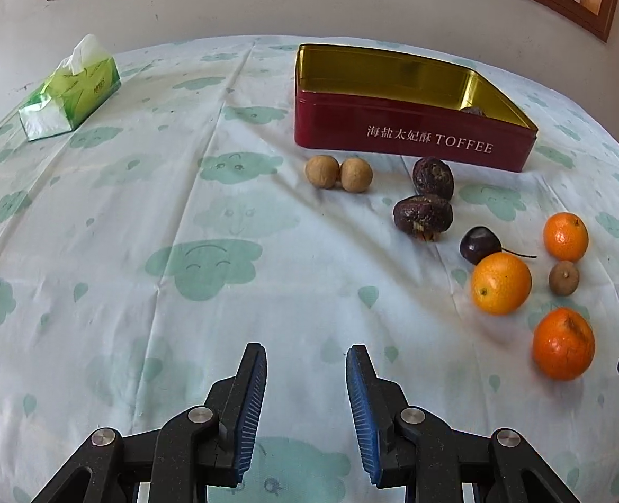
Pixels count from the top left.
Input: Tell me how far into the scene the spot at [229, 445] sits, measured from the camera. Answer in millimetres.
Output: 64 millimetres
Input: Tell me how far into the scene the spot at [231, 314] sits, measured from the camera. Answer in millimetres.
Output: 163 millimetres
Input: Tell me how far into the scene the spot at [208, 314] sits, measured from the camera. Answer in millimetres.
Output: 162 millimetres
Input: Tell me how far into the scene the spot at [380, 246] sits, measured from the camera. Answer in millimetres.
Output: 198 millimetres
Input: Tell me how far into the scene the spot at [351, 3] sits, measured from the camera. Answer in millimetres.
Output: 577 millimetres
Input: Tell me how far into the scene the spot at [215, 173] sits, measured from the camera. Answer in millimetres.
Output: 239 millimetres
